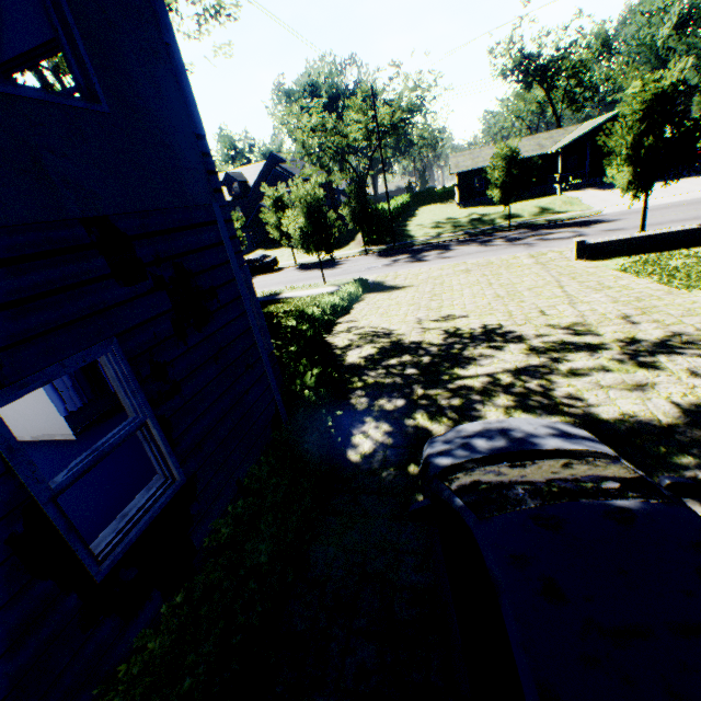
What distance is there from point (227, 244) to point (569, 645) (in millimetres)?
4764

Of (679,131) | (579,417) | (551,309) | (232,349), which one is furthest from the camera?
(679,131)

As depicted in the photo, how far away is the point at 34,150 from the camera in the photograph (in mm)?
2484

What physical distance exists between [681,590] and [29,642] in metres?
3.78

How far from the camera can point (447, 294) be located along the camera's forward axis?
14.1m

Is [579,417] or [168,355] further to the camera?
[579,417]

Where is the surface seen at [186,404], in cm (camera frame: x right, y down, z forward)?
(-171, 57, 366)

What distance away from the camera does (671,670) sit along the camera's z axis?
4.89 feet

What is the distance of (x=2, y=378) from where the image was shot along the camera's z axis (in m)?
2.21

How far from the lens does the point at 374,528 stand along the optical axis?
4.32 m

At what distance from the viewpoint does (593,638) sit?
5.41 feet

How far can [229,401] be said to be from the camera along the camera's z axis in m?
4.33

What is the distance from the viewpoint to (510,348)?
7.82 metres

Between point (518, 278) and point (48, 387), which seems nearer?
point (48, 387)

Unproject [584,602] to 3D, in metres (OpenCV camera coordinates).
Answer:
(1.19, 1.28, 1.78)

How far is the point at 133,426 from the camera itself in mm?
3037

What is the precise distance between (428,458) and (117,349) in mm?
3171

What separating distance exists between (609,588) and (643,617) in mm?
156

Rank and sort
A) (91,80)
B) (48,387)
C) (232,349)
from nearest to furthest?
(91,80), (232,349), (48,387)

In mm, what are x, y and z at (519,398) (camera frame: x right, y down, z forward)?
(2957, 833, 6125)

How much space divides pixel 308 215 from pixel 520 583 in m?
20.4

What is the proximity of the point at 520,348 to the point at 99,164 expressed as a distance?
772 centimetres
